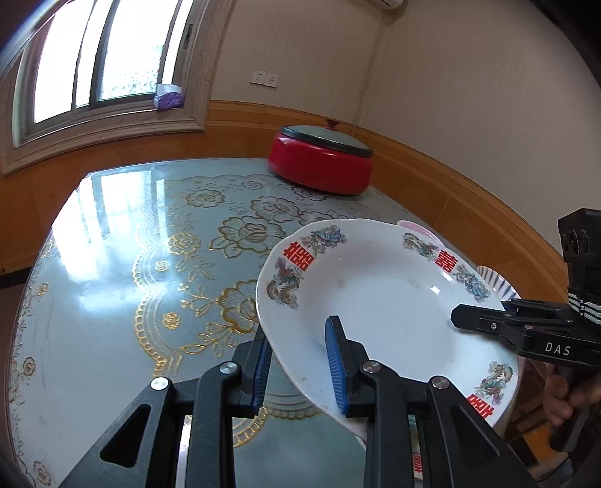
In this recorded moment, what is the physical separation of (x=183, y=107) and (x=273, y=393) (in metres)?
1.338

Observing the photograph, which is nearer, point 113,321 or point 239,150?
point 113,321

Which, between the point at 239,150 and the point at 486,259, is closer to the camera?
the point at 486,259

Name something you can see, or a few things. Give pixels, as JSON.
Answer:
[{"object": "glass-topped floral table", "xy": [142, 244]}]

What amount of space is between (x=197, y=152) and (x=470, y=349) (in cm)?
140.8

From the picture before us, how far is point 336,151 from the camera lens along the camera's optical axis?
1.783ft

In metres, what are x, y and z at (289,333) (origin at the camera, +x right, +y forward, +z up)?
(-0.005, 0.116, -0.037)

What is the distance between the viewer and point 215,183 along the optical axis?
0.517 metres

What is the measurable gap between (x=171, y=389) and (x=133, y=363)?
16.6 centimetres

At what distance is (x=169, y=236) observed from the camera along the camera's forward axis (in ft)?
1.074

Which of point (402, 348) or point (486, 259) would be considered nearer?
point (402, 348)

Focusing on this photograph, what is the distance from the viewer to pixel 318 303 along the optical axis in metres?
0.149

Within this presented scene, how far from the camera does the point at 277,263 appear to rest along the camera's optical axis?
0.150m

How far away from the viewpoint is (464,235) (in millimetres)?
1087

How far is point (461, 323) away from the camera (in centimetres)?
14.3

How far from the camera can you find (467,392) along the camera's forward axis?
0.112 meters

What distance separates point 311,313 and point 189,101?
1314 millimetres

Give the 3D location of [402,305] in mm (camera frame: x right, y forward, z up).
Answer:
(82, 169, -34)
